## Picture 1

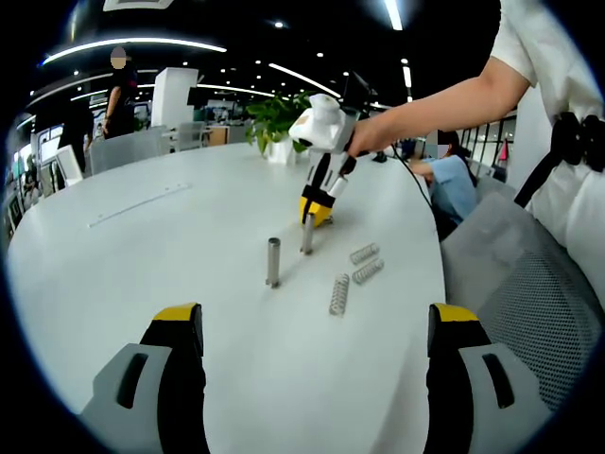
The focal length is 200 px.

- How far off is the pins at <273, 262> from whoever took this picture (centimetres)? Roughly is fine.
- That's 20 centimetres.
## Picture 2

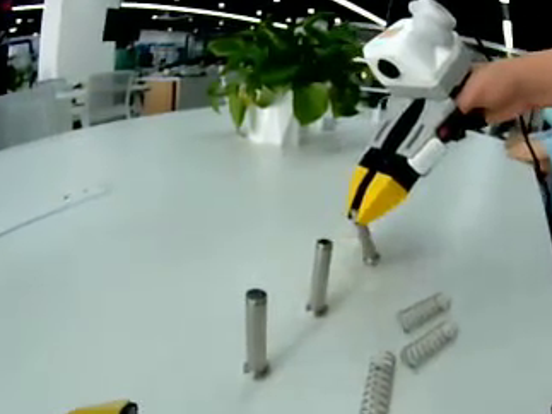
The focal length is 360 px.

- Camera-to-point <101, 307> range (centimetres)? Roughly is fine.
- Point <101, 307> sits about 26 centimetres away.
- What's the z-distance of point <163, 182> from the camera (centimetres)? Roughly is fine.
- The camera is 53 centimetres from point <163, 182>.
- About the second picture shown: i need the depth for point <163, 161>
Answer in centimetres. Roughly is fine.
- Roughly 64 centimetres.
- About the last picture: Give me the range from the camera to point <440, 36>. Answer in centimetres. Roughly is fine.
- 25 centimetres, roughly.
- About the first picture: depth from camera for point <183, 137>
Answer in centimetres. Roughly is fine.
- Looks like 239 centimetres.
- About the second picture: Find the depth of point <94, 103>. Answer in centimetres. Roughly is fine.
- Roughly 275 centimetres.
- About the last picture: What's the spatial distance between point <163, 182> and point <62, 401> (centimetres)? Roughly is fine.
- They're about 40 centimetres apart.
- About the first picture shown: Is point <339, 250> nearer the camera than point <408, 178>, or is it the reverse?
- Point <339, 250>, by the look of it.
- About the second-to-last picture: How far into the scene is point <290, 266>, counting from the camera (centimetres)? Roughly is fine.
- 25 centimetres.
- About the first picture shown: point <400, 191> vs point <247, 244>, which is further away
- It would be point <400, 191>.
